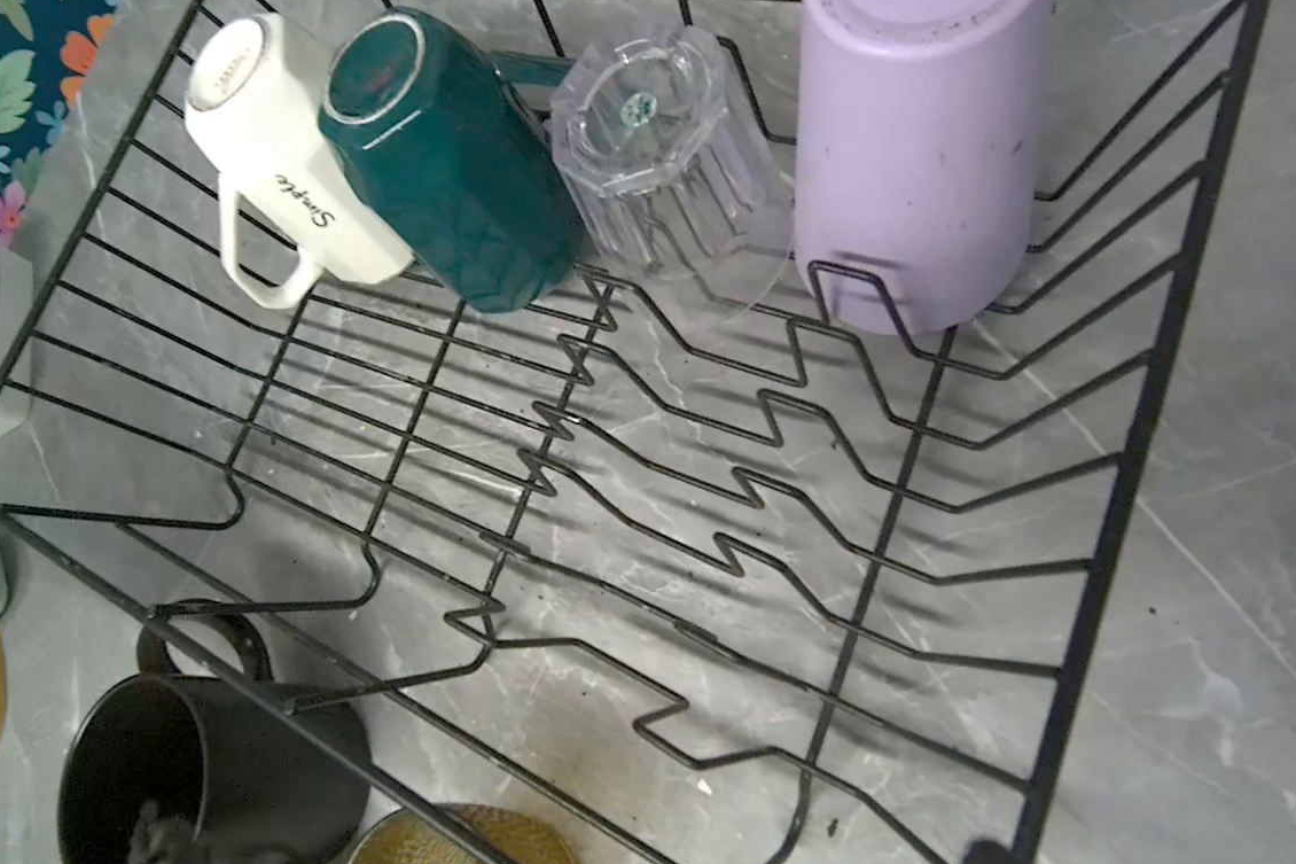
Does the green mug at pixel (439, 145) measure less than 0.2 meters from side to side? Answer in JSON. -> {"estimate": true}
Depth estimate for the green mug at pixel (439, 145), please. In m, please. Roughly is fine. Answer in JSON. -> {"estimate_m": 0.29}
